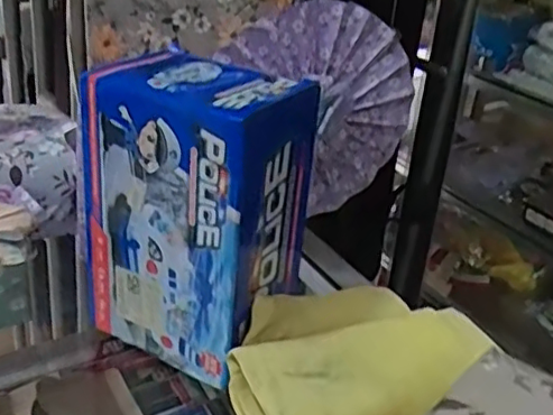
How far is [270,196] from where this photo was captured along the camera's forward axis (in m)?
0.408

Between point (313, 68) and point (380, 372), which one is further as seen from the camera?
point (313, 68)

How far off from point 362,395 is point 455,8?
0.790 meters

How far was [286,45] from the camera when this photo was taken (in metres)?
0.512

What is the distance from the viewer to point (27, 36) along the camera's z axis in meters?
0.881

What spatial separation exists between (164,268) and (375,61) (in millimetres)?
248

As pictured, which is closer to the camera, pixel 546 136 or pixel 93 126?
pixel 93 126

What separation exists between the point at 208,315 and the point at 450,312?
0.179 m

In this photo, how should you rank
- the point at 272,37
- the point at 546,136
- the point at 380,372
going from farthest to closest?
the point at 546,136
the point at 272,37
the point at 380,372

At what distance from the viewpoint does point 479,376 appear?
0.355 m

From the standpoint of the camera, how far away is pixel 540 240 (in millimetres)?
1159

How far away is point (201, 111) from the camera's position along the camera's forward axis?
1.212 feet

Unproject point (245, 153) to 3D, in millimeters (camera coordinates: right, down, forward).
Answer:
(-17, -30, 366)

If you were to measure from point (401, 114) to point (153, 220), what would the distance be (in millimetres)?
262

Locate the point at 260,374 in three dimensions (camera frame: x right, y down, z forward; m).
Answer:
(-0.009, 0.099, 0.403)

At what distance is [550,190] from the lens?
50.76 inches

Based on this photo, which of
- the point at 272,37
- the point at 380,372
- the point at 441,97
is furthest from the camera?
the point at 441,97

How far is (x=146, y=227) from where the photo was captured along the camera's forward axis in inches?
16.33

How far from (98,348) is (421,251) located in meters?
0.618

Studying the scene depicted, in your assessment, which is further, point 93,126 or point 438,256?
point 438,256

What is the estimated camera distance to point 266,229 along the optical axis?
41.6 centimetres

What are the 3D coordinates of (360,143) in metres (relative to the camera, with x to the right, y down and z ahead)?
(0.071, -0.054, 0.573)

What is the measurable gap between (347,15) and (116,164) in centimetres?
22.2
